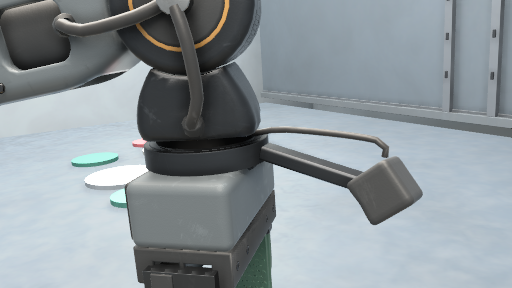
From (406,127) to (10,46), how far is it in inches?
56.87

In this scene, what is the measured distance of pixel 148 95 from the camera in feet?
0.72

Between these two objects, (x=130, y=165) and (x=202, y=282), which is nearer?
(x=202, y=282)

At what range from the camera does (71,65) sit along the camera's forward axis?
0.22m

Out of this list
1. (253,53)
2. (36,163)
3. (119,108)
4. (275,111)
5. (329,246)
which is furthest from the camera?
(253,53)

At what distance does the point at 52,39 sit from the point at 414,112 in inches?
65.28

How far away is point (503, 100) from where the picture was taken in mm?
1432

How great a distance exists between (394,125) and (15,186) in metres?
1.18

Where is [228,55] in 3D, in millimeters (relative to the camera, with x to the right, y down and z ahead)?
(-13, -42, 212)

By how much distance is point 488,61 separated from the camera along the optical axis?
145.5cm

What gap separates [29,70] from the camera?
8.72 inches

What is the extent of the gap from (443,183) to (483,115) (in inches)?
27.36

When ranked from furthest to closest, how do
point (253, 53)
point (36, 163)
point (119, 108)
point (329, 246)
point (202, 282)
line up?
point (253, 53) > point (119, 108) > point (36, 163) > point (329, 246) > point (202, 282)

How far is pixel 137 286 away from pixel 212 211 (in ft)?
1.43

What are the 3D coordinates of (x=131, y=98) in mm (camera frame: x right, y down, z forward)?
(-850, -311, 3080)

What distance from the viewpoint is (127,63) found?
0.25 meters

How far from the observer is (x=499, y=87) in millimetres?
1432

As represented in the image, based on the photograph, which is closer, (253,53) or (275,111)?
(275,111)

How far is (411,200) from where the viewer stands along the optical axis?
0.20 m

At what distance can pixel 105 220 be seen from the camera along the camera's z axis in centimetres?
83.8

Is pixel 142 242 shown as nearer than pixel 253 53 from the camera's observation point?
Yes

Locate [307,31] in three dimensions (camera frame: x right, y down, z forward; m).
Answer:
(0.257, -0.562, 2.252)

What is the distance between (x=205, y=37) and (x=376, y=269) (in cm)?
48.2
